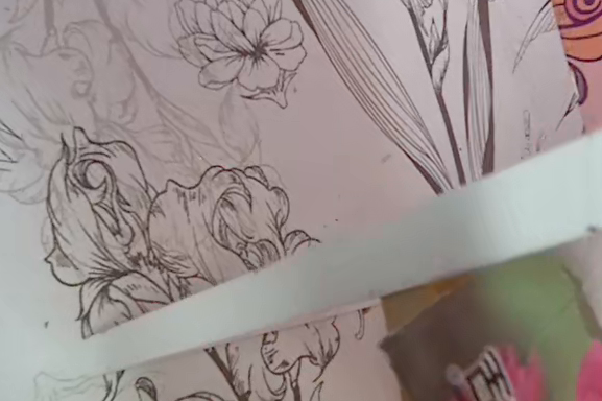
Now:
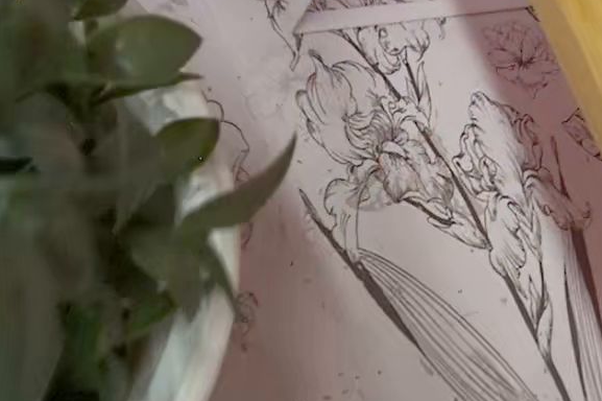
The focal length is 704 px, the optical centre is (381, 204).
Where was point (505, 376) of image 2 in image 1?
out of view
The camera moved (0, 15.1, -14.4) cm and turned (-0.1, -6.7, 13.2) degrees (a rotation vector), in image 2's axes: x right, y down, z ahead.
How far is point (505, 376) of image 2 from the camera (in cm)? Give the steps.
Match in image 1: out of view, so can't triangulate
Depth ≈ 38.5 cm
